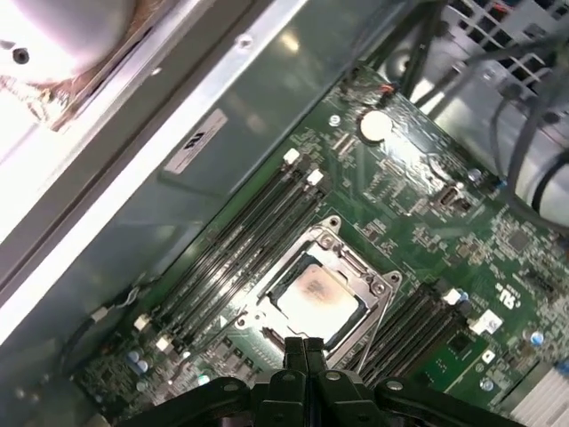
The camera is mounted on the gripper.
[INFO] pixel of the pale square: (313, 288)
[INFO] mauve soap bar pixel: mauve soap bar not visible
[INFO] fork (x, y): no fork in this image
